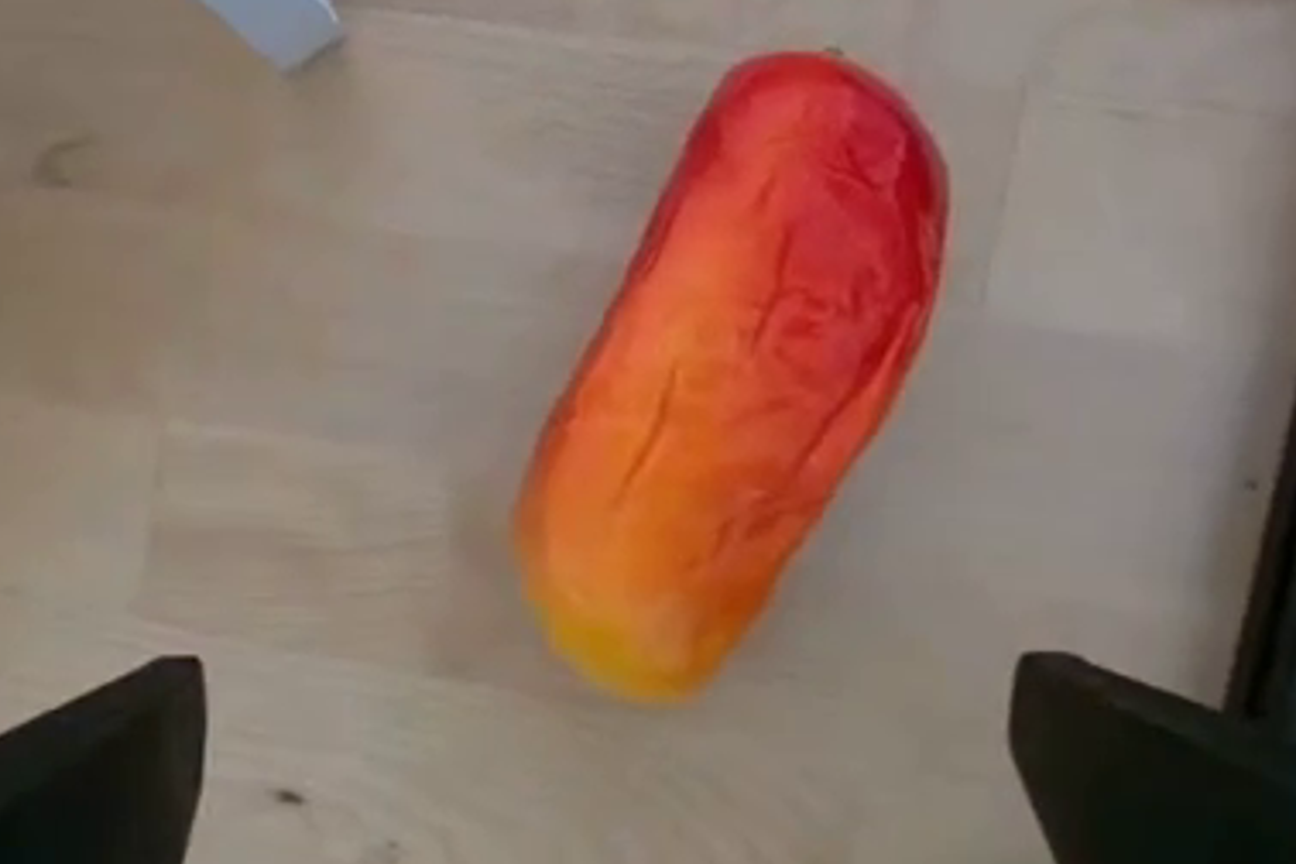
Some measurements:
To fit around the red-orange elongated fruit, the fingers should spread 4.9 cm.
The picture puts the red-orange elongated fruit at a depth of 18.5 cm.
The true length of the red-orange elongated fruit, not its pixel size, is 11.7 cm.
